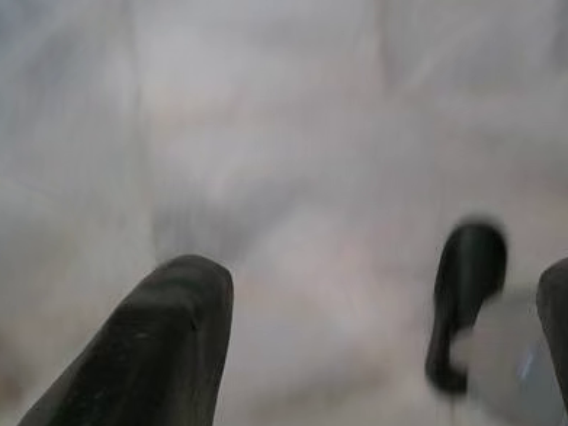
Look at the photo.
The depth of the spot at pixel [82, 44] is 69.1 centimeters.
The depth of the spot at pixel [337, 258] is 64.3 centimeters.
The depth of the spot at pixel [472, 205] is 61.9 centimeters.
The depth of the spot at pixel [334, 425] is 64.2 centimeters.
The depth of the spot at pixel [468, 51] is 62.3 centimeters.
